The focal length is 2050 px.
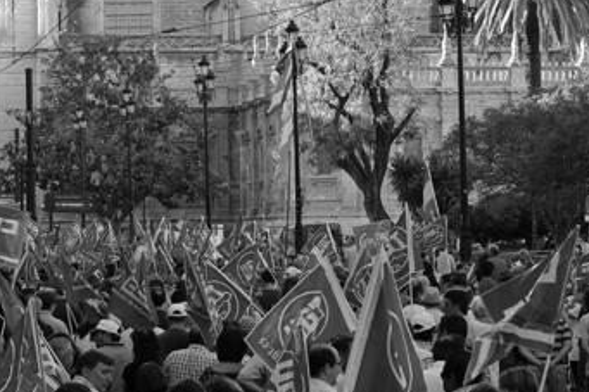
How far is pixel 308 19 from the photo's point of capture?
64199mm

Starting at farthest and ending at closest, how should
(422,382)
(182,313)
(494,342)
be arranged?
1. (182,313)
2. (494,342)
3. (422,382)

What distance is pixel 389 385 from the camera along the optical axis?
24.4 feet

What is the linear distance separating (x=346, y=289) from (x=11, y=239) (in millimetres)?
6726

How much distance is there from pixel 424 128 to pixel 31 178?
2560 cm

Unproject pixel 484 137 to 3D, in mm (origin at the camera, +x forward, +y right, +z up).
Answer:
(53238, 4938, 1527)

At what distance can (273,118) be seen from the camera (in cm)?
7148

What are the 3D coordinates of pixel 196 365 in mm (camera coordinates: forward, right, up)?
(11869, -568, -978)

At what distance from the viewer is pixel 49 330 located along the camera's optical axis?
14.9 m

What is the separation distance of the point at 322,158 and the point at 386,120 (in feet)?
9.69

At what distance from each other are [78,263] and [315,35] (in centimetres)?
3239

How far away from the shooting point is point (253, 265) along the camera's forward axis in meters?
23.7

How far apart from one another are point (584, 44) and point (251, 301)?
52.4 metres

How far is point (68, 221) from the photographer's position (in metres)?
72.6

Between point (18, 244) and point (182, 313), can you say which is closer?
point (182, 313)

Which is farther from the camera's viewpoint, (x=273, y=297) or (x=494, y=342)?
(x=273, y=297)

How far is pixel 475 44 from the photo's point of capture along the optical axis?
68934mm

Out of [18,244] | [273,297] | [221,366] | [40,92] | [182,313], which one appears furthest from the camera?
[40,92]

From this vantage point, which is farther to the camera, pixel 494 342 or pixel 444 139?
pixel 444 139

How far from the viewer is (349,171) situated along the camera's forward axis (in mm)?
62884

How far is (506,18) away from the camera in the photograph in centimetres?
6018

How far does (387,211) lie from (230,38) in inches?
605

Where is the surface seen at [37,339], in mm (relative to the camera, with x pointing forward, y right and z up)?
(9744, -1217, -678)
